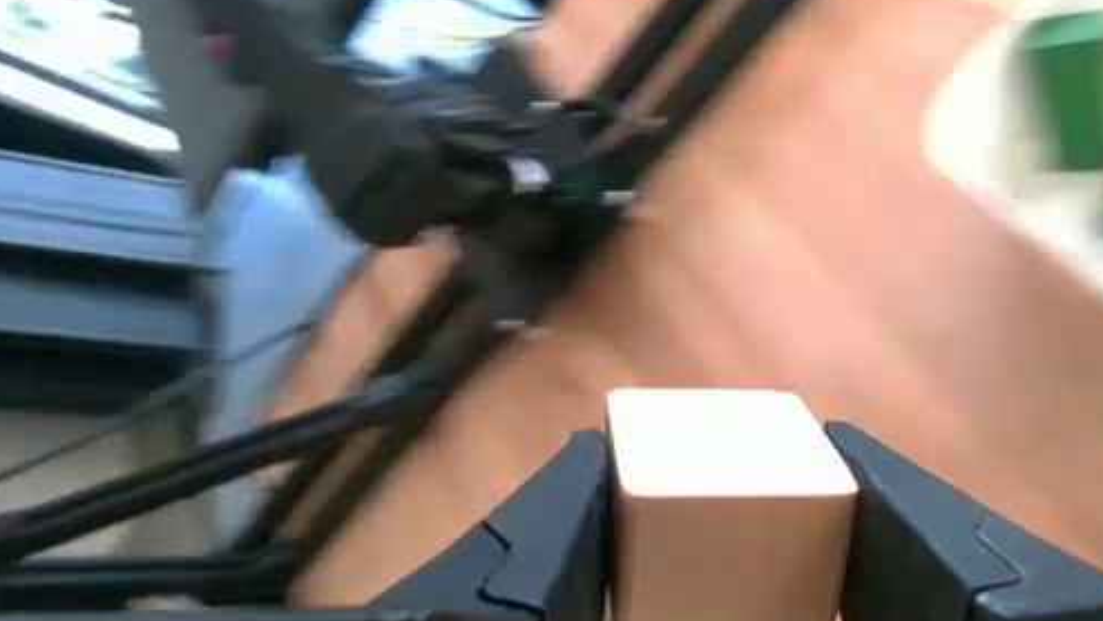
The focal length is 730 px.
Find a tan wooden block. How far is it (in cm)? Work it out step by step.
Position in the image: (733, 503)
Edges: (618, 540), (850, 538)
Size in the image = sqrt((850 - 618)**2 + (540 - 538)**2) = 232 px
Real size ~ 2.8 cm
Depth = focal length * real size / size in the image = 730 * 2.8 / 232 = 8.8 cm
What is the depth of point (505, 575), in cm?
6.4
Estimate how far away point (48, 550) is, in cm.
44.8
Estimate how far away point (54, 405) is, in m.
2.322
